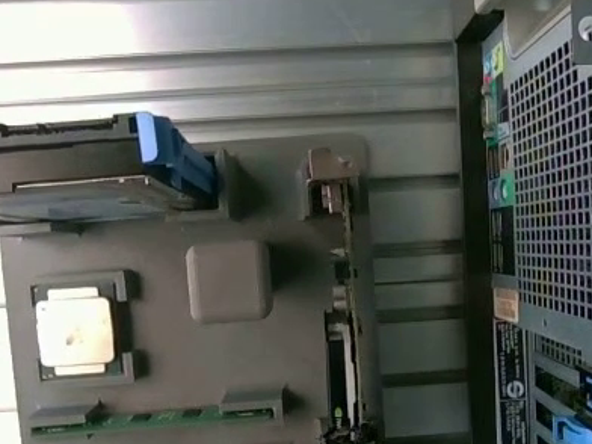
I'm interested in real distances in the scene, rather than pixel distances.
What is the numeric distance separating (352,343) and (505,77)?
157 millimetres

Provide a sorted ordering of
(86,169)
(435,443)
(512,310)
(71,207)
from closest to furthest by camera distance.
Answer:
(86,169), (71,207), (512,310), (435,443)

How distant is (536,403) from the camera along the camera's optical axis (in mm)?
326

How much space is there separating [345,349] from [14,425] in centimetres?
21.9

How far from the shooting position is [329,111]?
1.180 feet

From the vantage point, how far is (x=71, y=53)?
0.364m

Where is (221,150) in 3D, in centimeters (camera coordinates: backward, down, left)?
(-31.6, -3.7, 3.8)

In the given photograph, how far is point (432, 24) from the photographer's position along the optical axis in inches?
14.15

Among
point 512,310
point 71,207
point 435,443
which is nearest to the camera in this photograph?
point 71,207

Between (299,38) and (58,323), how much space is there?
8.46 inches

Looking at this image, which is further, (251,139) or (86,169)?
(251,139)

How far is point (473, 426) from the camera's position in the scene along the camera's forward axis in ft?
1.113

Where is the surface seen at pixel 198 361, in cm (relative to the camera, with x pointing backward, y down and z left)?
(-34.7, 8.2, 5.7)

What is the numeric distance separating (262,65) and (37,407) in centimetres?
24.0

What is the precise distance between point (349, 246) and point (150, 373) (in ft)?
0.496

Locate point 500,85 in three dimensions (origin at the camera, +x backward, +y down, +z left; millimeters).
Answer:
(-315, -72, -108)

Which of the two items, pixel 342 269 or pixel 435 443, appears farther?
pixel 435 443

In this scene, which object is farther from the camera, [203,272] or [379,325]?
[379,325]

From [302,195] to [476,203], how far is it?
102mm

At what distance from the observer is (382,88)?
35.9 cm

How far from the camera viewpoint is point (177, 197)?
26.5 centimetres

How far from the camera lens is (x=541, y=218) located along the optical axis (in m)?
0.268

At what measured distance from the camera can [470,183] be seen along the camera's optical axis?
0.339 metres
